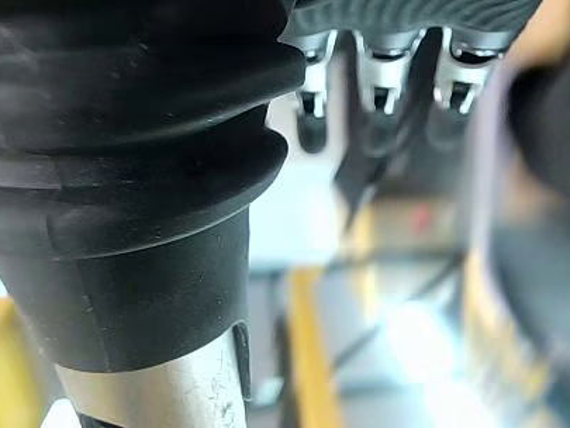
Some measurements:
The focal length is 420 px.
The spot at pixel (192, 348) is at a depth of 79 mm.
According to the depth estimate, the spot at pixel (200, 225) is 65 mm from the camera.
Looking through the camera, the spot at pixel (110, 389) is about 77 mm away.
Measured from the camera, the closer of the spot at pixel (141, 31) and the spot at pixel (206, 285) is the spot at pixel (141, 31).
